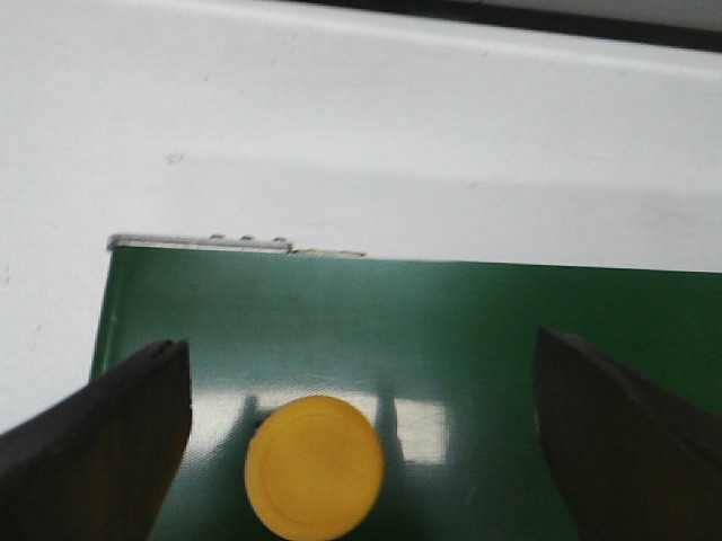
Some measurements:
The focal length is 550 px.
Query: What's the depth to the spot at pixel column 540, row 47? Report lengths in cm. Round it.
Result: 38 centimetres
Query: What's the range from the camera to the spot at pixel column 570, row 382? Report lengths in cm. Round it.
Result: 10 centimetres
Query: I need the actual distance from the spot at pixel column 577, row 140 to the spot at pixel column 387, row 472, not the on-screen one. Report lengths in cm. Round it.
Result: 24 centimetres
